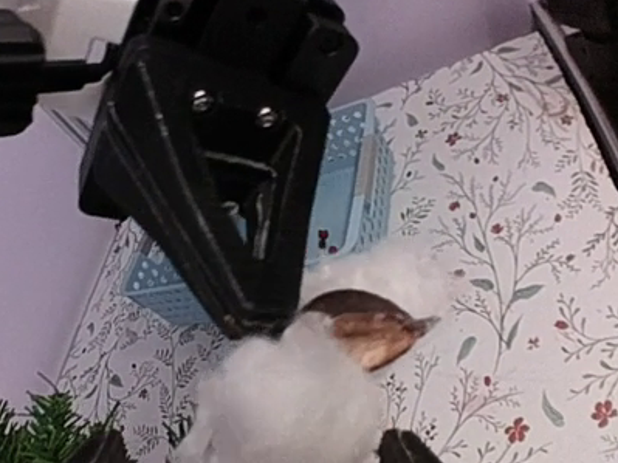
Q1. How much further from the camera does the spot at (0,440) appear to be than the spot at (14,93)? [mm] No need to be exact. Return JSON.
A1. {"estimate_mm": 124}

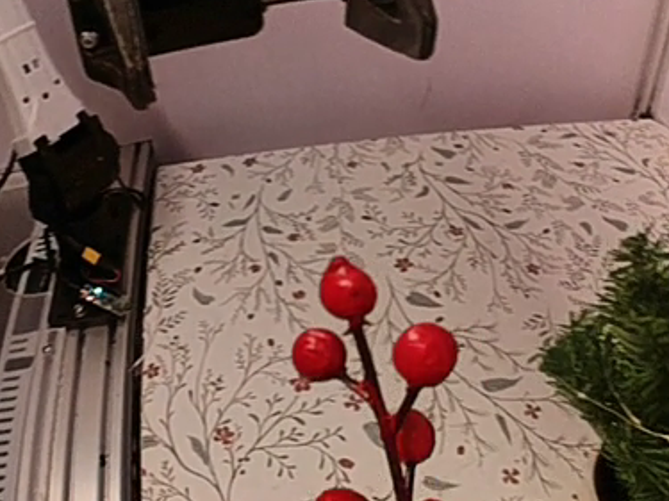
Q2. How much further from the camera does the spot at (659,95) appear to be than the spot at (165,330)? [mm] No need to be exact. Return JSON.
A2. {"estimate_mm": 290}

